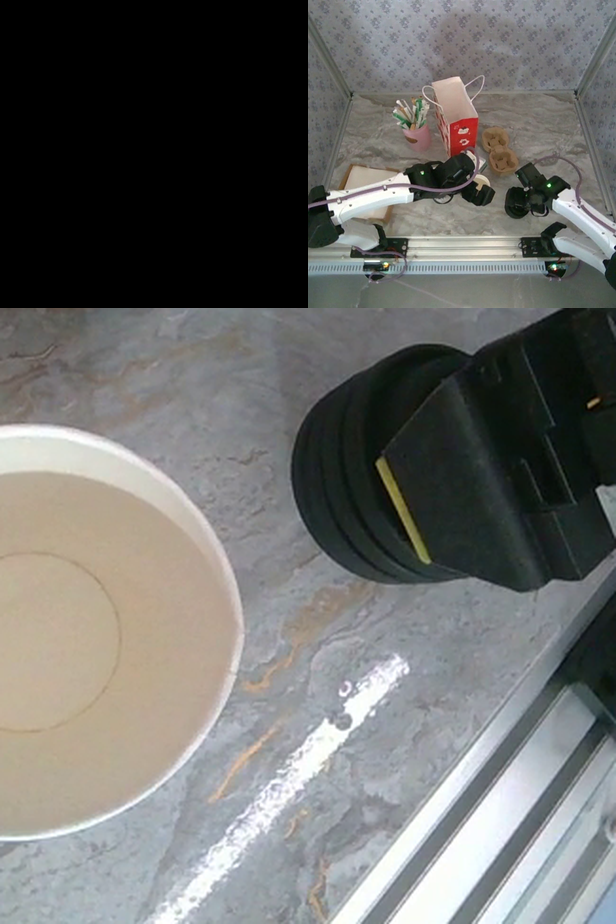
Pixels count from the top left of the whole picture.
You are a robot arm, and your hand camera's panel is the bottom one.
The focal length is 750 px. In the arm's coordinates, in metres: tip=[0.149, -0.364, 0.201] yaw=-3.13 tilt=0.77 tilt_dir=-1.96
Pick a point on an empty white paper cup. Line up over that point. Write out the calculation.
Empty white paper cup: at (21, 627)
Spot straight below the gripper: (175, 754)
Gap right in the picture ≈ -0.034 m
Gap up in the picture ≈ 0.036 m
Picture right, in the arm's axes = (cos(yaw), sin(yaw)) = (cos(-3.13), sin(-3.13)) = (-1.000, -0.012)
Picture up, in the arm's axes = (-sin(yaw), cos(yaw)) = (0.012, -1.000)
Move = gap right * picture right + gap up * picture up = -0.034 * (-1.000, -0.012) + 0.036 * (0.012, -1.000) = (0.034, -0.036) m
New position = tip + move = (0.149, -0.364) + (0.034, -0.036) = (0.183, -0.400) m
Length of the move = sqrt(0.034^2 + (-0.036)^2) = 0.050 m
Lined up before the move (within 0.02 m)? 0.050 >= 0.02, so no
